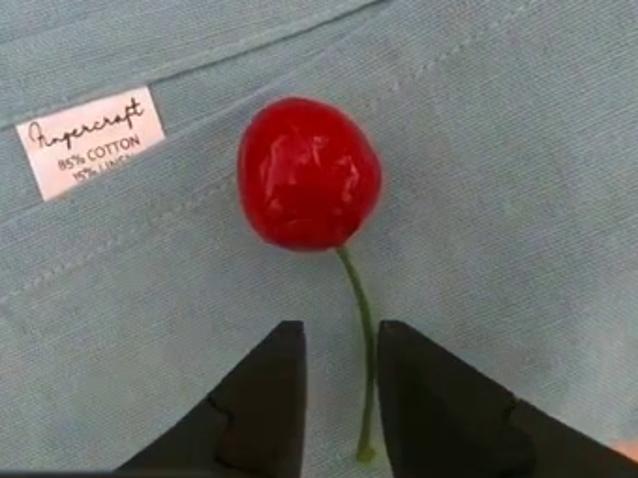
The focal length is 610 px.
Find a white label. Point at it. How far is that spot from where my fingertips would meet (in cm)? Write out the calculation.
Where the fingertips would meet: at (350, 343), depth ≈ 10.9 cm
White label: at (94, 139), depth ≈ 11.3 cm
Forward = object depth − fingertip depth = 11.3 − 10.9 = 0.4 cm
Right of the fingertips ≈ -4.7 cm
Down from the fingertips ≈ -3.7 cm
Total distance = √(forward² + right² + down²) = √(0.4² + (-4.7)² + (-3.7)²) = 6.0 cm
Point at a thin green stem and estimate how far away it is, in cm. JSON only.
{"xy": [364, 315], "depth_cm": 11.5}
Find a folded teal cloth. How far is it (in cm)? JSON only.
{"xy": [597, 145], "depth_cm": 11.0}
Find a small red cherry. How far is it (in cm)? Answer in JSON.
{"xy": [306, 173], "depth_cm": 9.8}
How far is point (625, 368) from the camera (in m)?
0.12
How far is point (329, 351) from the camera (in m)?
0.12
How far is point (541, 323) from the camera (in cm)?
11.4
